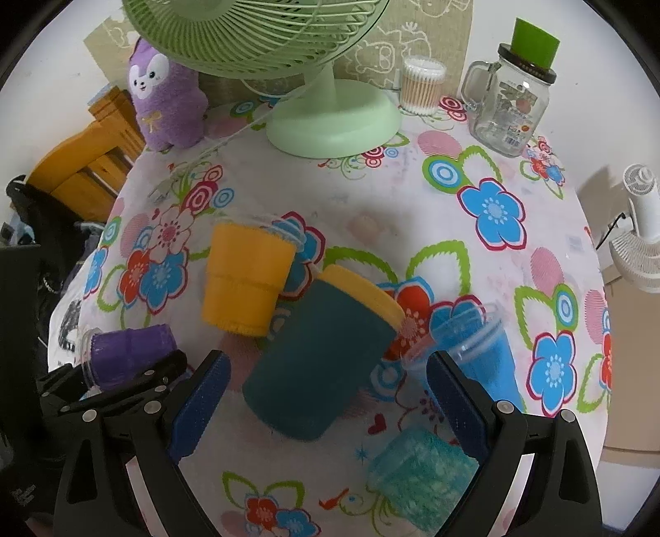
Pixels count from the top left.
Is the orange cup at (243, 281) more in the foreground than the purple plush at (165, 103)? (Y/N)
Y
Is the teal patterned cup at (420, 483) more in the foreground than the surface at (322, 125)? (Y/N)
Y
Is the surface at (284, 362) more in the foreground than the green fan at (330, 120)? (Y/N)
Y
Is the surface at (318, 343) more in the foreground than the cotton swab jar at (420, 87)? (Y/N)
Y
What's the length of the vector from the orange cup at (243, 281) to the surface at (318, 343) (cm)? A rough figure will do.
6
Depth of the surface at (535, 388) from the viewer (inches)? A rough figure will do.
6
